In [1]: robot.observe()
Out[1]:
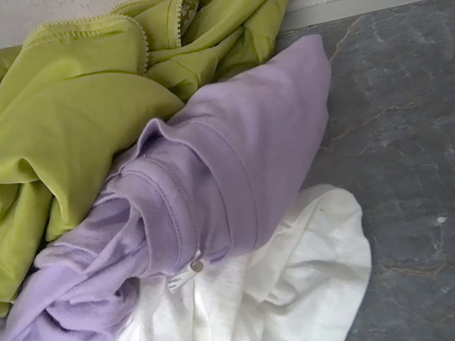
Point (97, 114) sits 0.189 meters from the camera.
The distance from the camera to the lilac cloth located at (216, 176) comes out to 0.181 meters.
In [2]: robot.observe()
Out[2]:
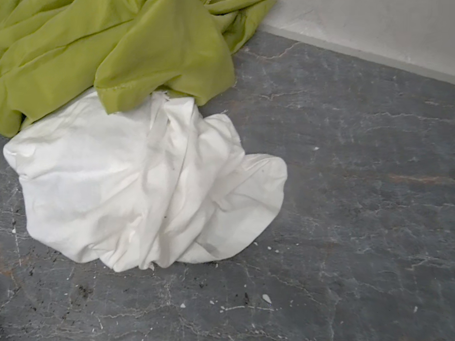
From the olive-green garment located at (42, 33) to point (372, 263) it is 0.366 meters.
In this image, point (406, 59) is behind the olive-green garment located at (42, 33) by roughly 0.250 meters.
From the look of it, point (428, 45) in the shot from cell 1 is 0.282 meters from the camera.
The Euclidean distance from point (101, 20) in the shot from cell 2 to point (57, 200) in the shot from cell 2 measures 0.152 meters.
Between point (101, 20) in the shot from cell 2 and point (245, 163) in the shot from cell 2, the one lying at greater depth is point (245, 163) in the shot from cell 2.
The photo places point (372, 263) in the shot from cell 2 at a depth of 0.343 meters.
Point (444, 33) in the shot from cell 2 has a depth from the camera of 0.489 meters.
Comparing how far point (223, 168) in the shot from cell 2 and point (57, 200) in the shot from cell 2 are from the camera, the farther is point (223, 168) in the shot from cell 2.
